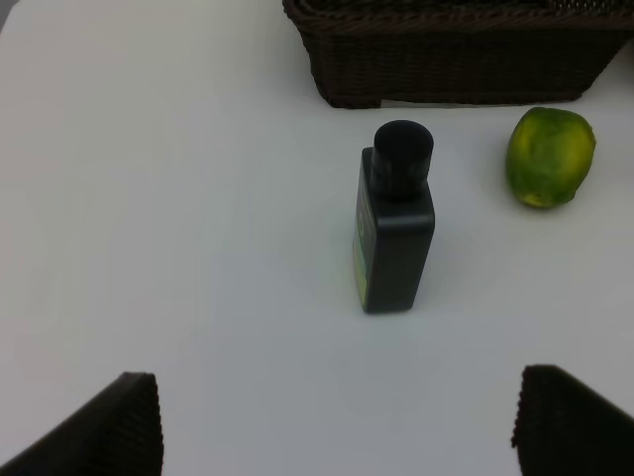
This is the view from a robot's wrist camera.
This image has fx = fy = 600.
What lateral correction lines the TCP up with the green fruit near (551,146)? 16.3 centimetres right
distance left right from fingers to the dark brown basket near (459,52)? 10.6 centimetres right
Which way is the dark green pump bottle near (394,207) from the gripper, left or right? right
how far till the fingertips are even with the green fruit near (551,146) approximately 32.3 centimetres
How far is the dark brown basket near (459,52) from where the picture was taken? approximately 47.3 centimetres
